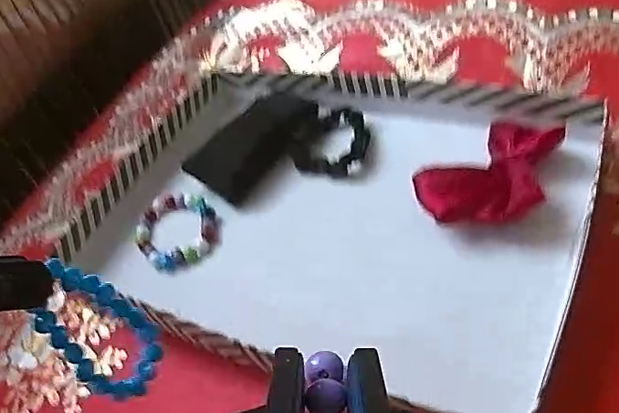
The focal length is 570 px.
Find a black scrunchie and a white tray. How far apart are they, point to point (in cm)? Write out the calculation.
Black scrunchie: at (305, 142), depth ≈ 41.6 cm
White tray: at (319, 262), depth ≈ 34.4 cm
Difference in the image plane ≈ 8.4 cm
Depth difference = 41.6 - 34.4 = 7.2 cm
Total distance = sqrt(difference in the image plane^2 + depth difference^2) = sqrt(8.4^2 + 7.2^2) = 11.1 cm
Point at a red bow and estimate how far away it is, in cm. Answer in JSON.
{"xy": [498, 192], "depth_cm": 31.3}
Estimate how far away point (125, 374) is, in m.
0.33
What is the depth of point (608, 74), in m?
0.37
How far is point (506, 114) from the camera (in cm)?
36.4
